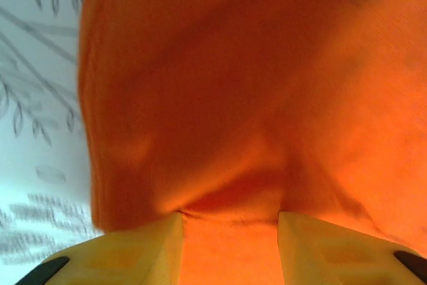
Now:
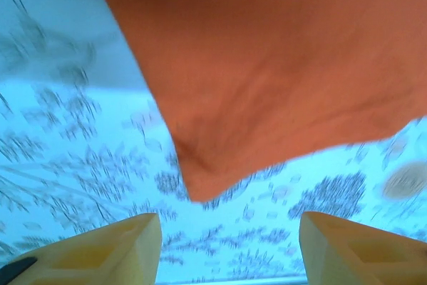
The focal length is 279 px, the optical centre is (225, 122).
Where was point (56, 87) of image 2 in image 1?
out of view
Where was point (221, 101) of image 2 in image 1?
out of view
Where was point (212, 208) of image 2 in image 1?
out of view
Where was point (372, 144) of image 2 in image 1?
out of view
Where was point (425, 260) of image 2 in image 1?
on the gripper
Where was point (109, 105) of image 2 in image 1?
out of view
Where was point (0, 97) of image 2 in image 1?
out of view
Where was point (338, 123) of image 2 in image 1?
out of view
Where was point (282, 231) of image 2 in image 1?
out of view
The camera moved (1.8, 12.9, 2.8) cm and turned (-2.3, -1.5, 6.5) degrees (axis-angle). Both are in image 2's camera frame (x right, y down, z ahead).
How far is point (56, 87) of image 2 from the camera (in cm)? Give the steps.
Same point in image 1: out of view, so can't triangulate
Depth by eye: about 11.9 cm
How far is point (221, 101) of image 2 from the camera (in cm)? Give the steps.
Same point in image 1: out of view, so can't triangulate
Depth by eye: about 13.6 cm
